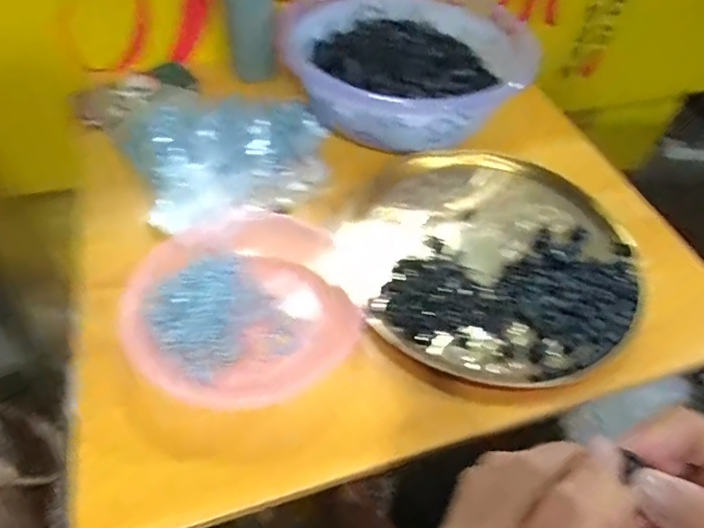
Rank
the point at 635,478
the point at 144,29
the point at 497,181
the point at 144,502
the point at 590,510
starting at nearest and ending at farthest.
the point at 590,510 → the point at 635,478 → the point at 144,502 → the point at 497,181 → the point at 144,29

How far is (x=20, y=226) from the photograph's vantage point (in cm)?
76.6

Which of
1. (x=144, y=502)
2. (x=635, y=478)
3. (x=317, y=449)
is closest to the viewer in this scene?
(x=635, y=478)

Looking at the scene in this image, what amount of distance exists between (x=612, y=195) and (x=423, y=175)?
0.745 feet

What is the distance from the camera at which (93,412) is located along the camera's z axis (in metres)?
0.400

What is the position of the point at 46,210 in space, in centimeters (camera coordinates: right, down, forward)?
(-44.1, -7.7, 76.6)

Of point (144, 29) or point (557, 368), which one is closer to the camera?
point (557, 368)

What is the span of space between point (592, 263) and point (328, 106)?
1.062 ft

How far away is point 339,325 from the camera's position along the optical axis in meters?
0.444

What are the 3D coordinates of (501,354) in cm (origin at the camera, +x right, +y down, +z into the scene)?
(13.0, 7.9, 44.1)

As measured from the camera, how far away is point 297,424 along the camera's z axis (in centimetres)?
41.9

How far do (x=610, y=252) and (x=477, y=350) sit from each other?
0.618 feet

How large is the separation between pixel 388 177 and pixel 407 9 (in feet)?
0.957

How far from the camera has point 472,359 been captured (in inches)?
17.12

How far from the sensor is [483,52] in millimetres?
655

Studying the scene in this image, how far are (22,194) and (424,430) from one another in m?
0.663

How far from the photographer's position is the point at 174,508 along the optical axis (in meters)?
0.378

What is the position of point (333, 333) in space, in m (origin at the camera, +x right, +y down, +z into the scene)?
(-0.015, 0.059, 0.443)

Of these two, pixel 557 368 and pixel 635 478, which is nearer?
pixel 635 478

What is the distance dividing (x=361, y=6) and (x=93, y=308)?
0.514 m

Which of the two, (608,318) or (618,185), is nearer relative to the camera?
(608,318)

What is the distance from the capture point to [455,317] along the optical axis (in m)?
0.459

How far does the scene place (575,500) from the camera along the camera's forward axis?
18.1 cm
